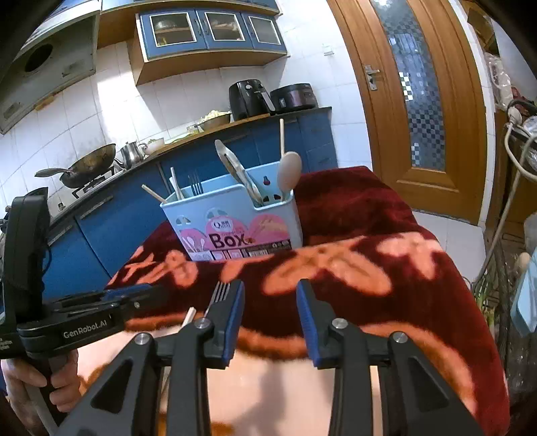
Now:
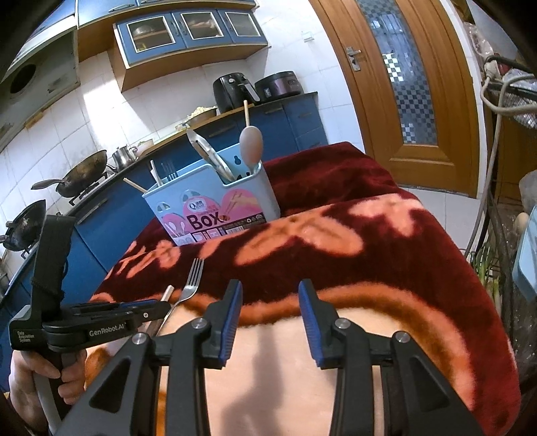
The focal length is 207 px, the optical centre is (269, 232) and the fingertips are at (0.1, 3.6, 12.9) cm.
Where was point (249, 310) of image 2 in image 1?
[284, 343]
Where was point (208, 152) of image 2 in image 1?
[236, 168]
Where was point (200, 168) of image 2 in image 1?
[231, 188]
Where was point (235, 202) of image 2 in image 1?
[263, 226]
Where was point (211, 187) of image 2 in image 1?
[241, 209]
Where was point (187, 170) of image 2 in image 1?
[215, 187]
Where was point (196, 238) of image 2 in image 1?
[215, 256]
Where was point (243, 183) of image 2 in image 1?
[274, 209]
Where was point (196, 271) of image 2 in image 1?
[220, 295]
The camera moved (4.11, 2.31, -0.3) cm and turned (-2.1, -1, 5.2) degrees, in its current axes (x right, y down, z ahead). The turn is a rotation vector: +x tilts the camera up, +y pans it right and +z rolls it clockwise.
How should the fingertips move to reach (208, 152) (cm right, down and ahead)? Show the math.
Same point in image 1: (236, 168)
Lens distortion: too large to triangulate
Depth ≈ 27.9 cm
Right of the camera ≈ -8.9 cm
Down from the camera ≈ -11.9 cm
From the fingertips = (right, down, depth) - fingertips = (-8.9, -11.9, 27.9) - (0.1, 3.6, 12.9) = (-9.0, -15.5, 15.0) cm
Is that point where the fingertips would close? no
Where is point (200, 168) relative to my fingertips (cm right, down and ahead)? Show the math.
Same point in image 1: (231, 188)
Lens distortion: too large to triangulate
Depth ≈ 23.8 cm
Right of the camera ≈ -8.5 cm
Down from the camera ≈ -8.0 cm
From the fingertips = (right, down, depth) - fingertips = (-8.5, -8.0, 23.8) - (0.1, 3.6, 12.9) = (-8.6, -11.6, 10.9) cm
Is that point where the fingertips would close? no
